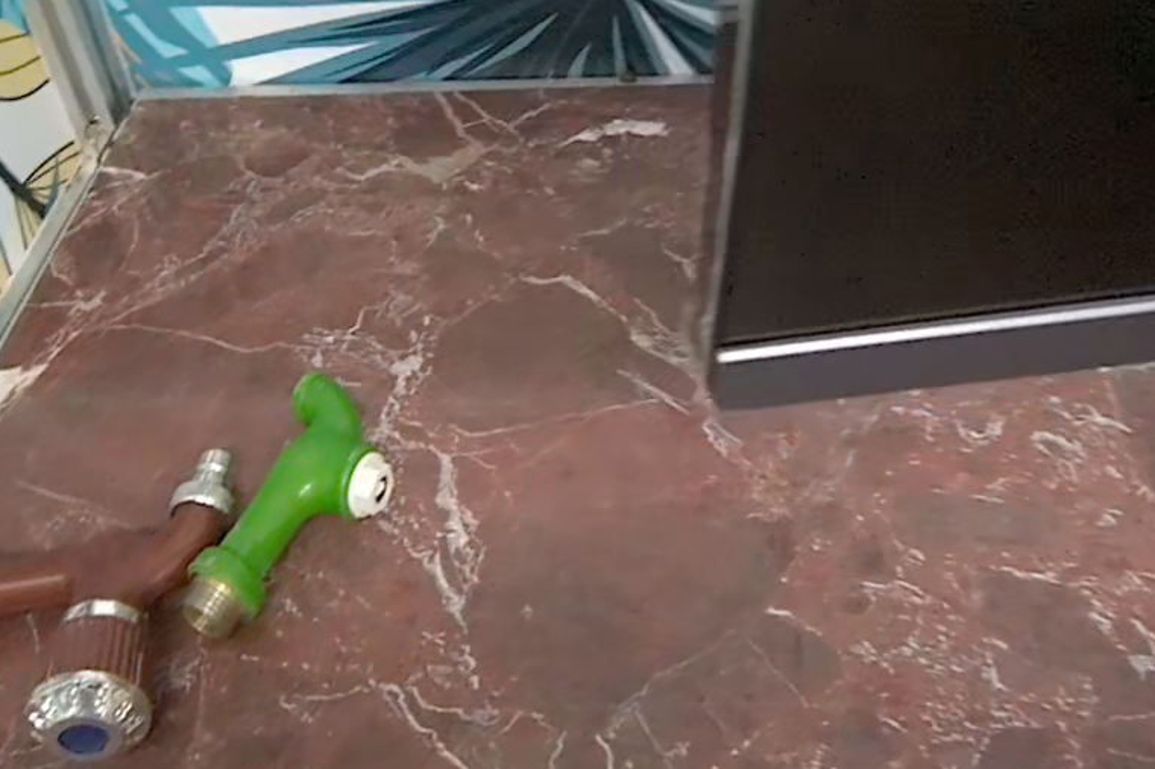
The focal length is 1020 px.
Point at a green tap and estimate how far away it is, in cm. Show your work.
Pixel: (328, 477)
Opposite edges: (229, 634), (360, 414)
Span in pixels = √((360 - 229)² + (634 - 414)²) = 256 px
Actual span ≈ 8.9 cm
Depth = focal length · actual span / span in pixels = 1020 · 8.9 / 256 = 35.5 cm
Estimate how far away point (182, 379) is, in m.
0.45
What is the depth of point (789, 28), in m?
0.14
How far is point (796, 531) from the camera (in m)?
0.36
